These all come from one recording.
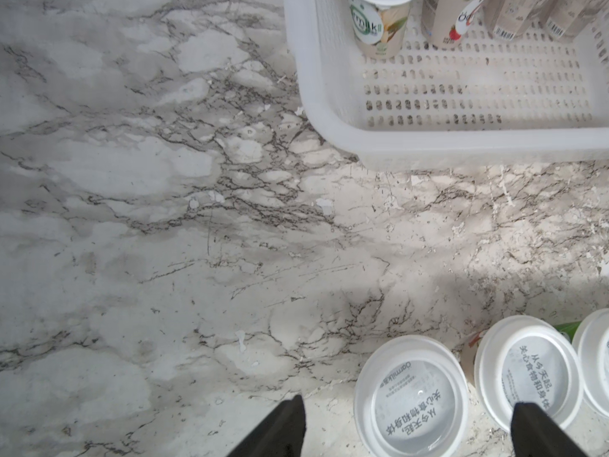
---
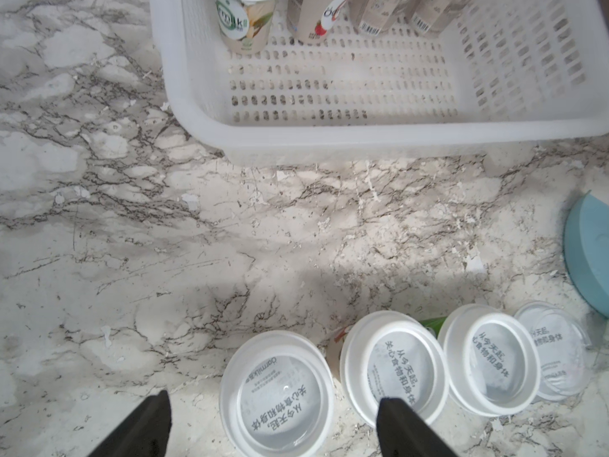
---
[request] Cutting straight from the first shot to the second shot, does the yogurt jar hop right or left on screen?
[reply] left
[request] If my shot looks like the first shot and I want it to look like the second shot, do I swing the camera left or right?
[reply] right
